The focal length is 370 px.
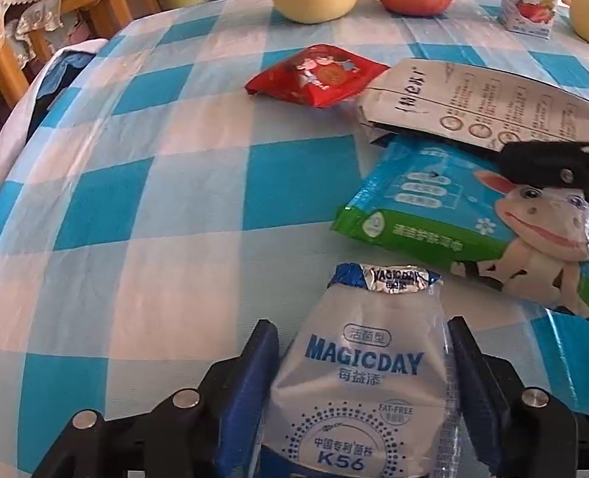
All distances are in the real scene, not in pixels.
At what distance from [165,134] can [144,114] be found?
0.123 ft

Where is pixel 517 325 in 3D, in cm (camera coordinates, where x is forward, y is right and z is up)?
(11.8, 8.3, -3.4)

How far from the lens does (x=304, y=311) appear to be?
5.31 inches

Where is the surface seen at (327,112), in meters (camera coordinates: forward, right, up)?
(0.202, 0.018, 0.072)

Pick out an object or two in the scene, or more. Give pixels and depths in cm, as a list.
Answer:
- red snack wrapper (316,74): 19.0 cm
- wet-wipe pack (481,227): 11.7 cm
- crushed white MAGICDAY bottle (355,418): 8.6 cm
- carton (475,107): 15.8 cm

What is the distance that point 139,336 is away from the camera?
0.137m

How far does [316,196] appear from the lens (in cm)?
16.6

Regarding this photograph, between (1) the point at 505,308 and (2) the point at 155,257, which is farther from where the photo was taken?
(2) the point at 155,257

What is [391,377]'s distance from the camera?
92 millimetres

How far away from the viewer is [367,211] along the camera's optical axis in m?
0.135

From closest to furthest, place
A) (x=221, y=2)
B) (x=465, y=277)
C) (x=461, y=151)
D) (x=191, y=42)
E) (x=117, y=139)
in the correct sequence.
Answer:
(x=465, y=277) < (x=461, y=151) < (x=117, y=139) < (x=191, y=42) < (x=221, y=2)

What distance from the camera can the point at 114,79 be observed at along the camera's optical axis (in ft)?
0.891

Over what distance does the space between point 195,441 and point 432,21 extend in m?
0.347

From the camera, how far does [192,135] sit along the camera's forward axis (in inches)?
8.08

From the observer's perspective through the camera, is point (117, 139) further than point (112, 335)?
Yes

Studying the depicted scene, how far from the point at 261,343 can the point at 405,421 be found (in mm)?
45

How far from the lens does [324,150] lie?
0.183m

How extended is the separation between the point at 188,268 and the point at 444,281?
0.105 metres
